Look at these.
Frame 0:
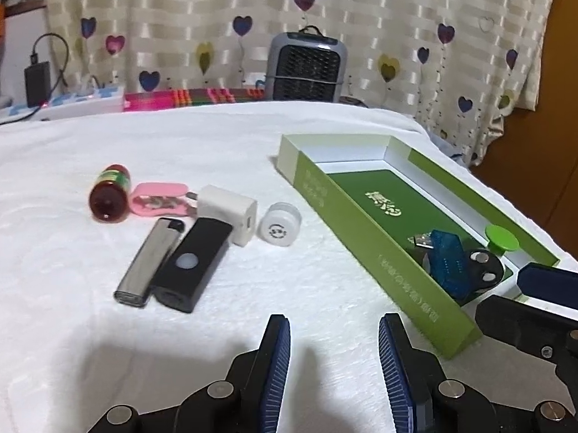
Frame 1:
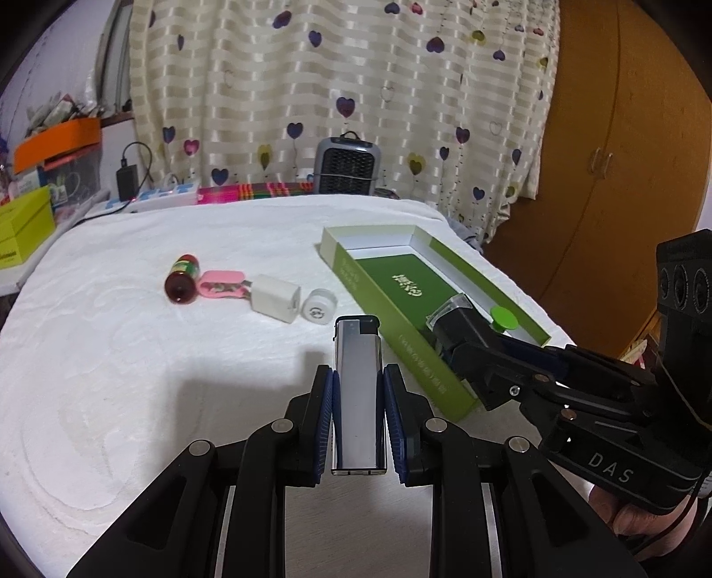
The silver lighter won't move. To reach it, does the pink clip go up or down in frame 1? down
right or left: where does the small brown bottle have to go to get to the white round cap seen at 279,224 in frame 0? right
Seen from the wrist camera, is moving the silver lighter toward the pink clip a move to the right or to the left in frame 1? left
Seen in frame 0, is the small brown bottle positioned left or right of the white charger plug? left
